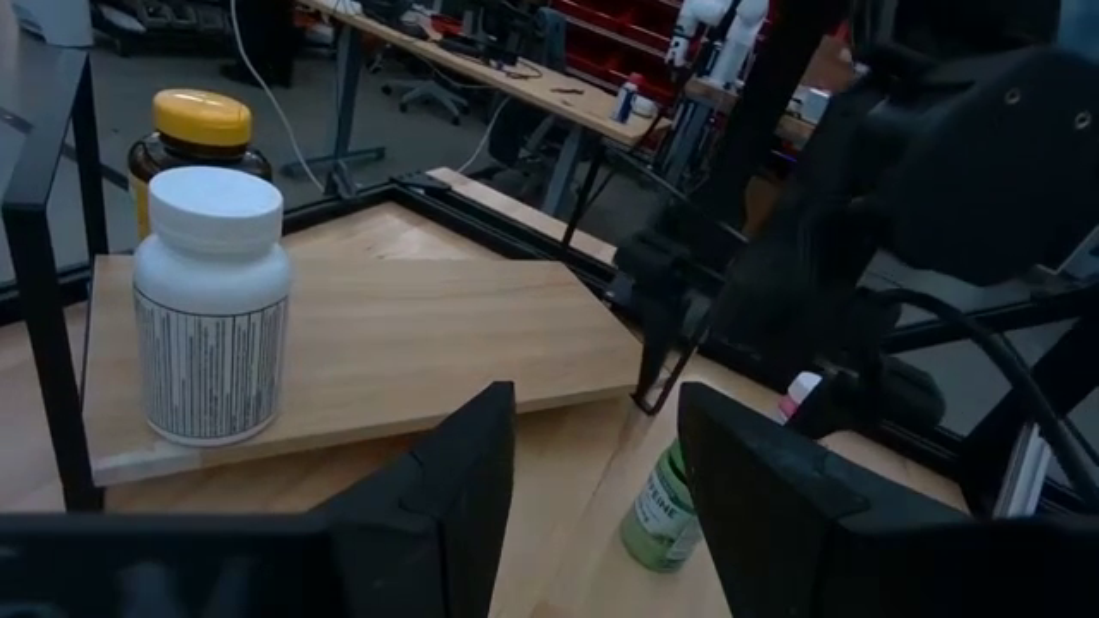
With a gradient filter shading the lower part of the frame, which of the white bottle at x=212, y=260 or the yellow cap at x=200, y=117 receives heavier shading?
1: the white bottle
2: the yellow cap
1
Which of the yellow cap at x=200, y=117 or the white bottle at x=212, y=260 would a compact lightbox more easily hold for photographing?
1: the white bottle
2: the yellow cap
2
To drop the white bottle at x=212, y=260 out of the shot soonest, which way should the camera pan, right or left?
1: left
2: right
2
